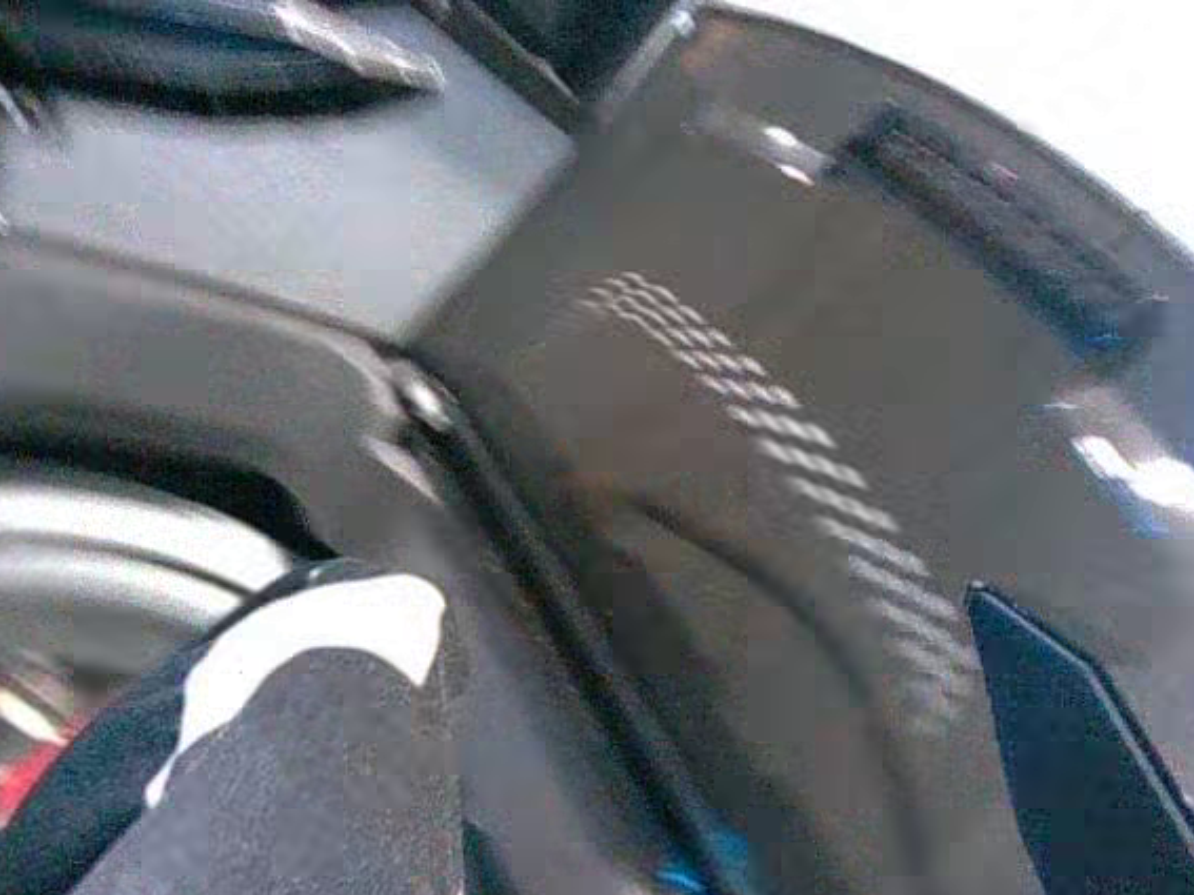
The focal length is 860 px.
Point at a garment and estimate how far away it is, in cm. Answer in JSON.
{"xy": [283, 872], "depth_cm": 6.1}
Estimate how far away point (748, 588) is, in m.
0.37
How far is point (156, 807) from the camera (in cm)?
6.3
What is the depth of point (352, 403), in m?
0.47
